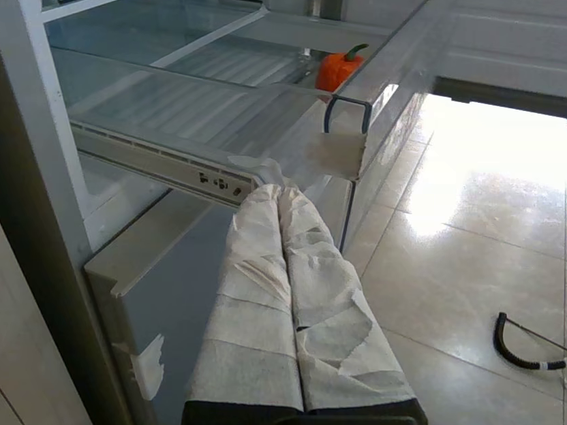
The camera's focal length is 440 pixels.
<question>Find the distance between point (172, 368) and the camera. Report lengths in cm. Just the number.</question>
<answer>55.4</answer>
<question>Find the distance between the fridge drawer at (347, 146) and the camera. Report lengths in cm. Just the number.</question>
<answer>30.1</answer>
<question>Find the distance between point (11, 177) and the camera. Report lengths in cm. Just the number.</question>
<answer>35.5</answer>
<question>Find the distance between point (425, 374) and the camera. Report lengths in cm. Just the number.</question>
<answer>115.4</answer>
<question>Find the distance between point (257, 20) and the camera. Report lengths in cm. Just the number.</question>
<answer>69.4</answer>
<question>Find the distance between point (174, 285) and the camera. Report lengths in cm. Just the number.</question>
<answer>48.3</answer>
